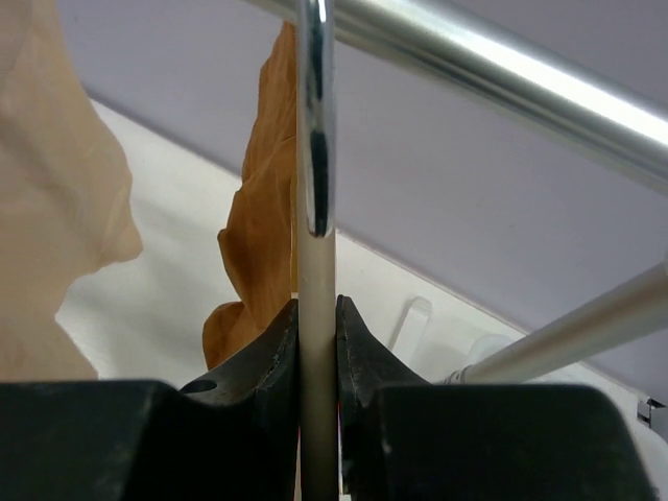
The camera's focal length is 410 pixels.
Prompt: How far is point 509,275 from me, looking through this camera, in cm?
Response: 52.8 cm.

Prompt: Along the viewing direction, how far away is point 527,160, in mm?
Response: 392 mm.

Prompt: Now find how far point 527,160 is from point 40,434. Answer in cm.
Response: 42.7 cm.

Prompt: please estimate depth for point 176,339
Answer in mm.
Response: 478 mm.

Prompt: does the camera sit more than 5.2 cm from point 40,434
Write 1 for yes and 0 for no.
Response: 0

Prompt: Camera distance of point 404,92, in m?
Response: 0.392 m.

